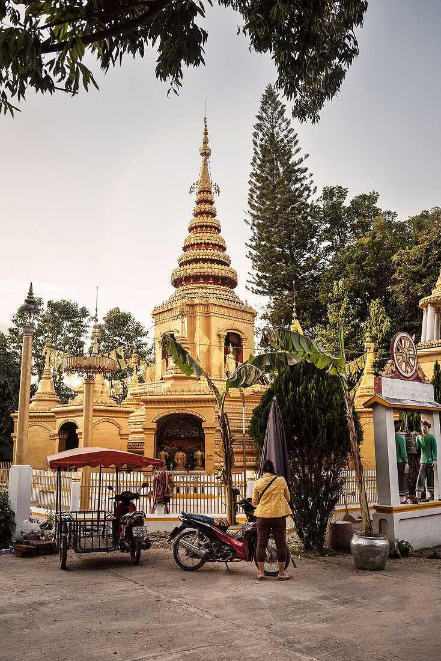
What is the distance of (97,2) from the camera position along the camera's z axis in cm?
631

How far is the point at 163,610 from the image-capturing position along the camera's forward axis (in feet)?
19.7

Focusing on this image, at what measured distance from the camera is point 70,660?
4602 millimetres

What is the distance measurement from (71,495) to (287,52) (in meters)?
9.08

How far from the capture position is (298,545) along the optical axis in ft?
33.3

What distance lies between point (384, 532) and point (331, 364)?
294 centimetres

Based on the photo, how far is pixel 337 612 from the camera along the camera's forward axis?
5.93 meters

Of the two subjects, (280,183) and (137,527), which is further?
(280,183)

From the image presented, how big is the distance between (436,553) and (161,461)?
15.8ft

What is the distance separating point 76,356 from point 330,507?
8.17 metres

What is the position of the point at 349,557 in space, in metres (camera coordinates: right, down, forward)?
(2.12, 3.72, 9.25)

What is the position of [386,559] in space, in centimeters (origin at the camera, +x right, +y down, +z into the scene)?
(239, 329, 813)

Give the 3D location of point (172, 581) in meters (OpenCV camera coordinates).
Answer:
(-0.63, 3.31, 7.46)

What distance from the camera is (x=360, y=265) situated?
2916 cm

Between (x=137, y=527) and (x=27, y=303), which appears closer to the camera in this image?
(x=137, y=527)

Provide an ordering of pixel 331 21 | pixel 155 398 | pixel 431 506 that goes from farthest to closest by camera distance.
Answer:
pixel 155 398, pixel 431 506, pixel 331 21

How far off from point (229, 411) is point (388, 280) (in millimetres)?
13004

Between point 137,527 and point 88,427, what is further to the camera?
point 88,427

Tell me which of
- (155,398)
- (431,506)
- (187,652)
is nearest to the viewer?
(187,652)

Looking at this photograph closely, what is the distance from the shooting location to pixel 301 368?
10188 mm

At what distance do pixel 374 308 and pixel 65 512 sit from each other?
798 inches

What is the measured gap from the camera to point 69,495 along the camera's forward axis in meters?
12.0

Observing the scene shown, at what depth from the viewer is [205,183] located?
2998 cm
